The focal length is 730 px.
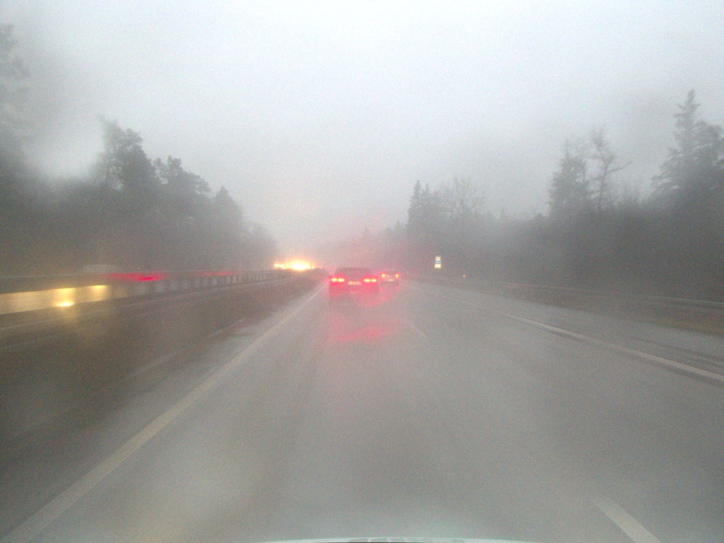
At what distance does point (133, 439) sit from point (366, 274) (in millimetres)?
19507

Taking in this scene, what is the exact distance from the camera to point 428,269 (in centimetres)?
7962

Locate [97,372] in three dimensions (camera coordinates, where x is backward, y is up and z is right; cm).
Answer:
(-831, -109, -299)

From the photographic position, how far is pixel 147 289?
1379 cm

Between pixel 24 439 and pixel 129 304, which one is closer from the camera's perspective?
pixel 24 439

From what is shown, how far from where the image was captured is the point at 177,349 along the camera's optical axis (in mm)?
12287

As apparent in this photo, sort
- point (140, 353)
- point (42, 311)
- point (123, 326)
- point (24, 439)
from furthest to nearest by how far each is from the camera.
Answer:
point (123, 326) → point (140, 353) → point (42, 311) → point (24, 439)

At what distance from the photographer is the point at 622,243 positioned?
3574 cm

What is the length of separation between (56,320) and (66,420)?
10.8 ft

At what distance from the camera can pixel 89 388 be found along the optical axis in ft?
26.3

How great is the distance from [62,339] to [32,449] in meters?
3.10

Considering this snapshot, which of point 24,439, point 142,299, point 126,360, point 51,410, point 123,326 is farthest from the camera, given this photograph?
point 142,299

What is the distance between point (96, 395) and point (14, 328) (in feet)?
4.07

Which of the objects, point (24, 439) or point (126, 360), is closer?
point (24, 439)

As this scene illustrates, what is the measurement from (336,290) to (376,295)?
1.39 m

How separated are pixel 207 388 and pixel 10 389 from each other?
290 cm

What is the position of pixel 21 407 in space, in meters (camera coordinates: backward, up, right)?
(-6.16, -1.09, -2.85)

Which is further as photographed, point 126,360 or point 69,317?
point 69,317

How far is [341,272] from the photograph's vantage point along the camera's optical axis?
25.7 metres

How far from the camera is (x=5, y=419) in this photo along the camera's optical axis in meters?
6.06

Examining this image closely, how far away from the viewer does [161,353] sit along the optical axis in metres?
11.6

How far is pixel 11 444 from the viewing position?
603cm

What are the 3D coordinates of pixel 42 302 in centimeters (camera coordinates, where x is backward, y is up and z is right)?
(-987, -39, -430)
